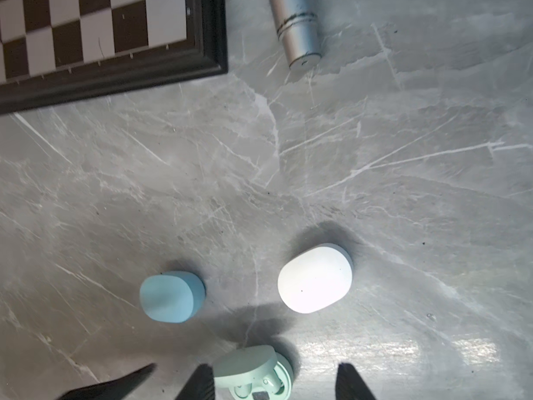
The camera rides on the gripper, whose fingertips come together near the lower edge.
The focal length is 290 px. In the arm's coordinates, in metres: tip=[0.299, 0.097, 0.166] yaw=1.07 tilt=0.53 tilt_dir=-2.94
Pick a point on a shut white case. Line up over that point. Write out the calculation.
Shut white case: at (314, 280)
Going straight down, the gripper lands at: (333, 273)
Gap right in the picture ≈ -0.014 m
Gap up in the picture ≈ -0.005 m
Picture right, in the arm's axes = (cos(yaw), sin(yaw)) = (cos(1.07), sin(1.07)) = (0.480, 0.877)
Picture up, in the arm's axes = (-sin(yaw), cos(yaw)) = (-0.877, 0.480)
Move = gap right · picture right + gap up · picture up = -0.014 · (0.480, 0.877) + (-0.005) · (-0.877, 0.480) = (-0.002, -0.015) m
Goal = tip + move = (0.299, 0.097) + (-0.002, -0.015) = (0.297, 0.082) m
Distance to move = √((-0.002)² + (-0.015)²) = 0.015 m
Lined up already (within 0.02 m)? 0.015 < 0.02, so yes
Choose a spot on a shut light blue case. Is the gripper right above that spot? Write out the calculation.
Shut light blue case: at (171, 295)
Going straight down, the gripper lands at: (333, 273)
Gap right in the picture ≈ -0.142 m
Gap up in the picture ≈ -0.031 m
Picture right, in the arm's axes = (cos(yaw), sin(yaw)) = (cos(1.07), sin(1.07)) = (0.480, 0.877)
Picture up, in the arm's axes = (-sin(yaw), cos(yaw)) = (-0.877, 0.480)
Move = gap right · picture right + gap up · picture up = -0.142 · (0.480, 0.877) + (-0.031) · (-0.877, 0.480) = (-0.041, -0.139) m
Goal = tip + move = (0.299, 0.097) + (-0.041, -0.139) = (0.258, -0.042) m
Distance to move = √((-0.041)² + (-0.139)²) = 0.145 m
Lined up (within 0.02 m)? 0.145 ≥ 0.02, so no
